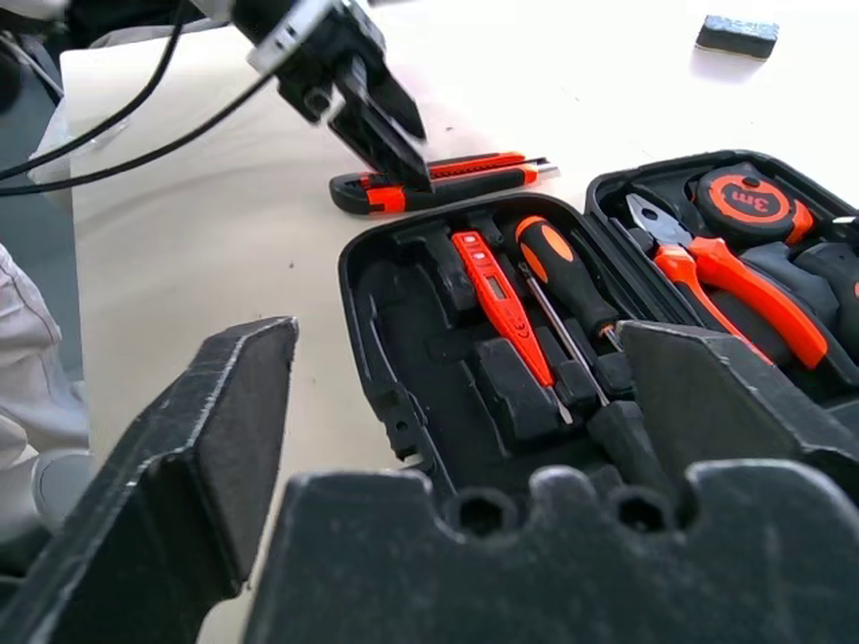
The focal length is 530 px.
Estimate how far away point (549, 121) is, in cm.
38.0
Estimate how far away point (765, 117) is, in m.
0.362
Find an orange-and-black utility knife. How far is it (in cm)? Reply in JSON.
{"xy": [466, 177], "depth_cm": 33.2}
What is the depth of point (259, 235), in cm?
32.9
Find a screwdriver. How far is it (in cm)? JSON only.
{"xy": [553, 260], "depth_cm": 27.7}
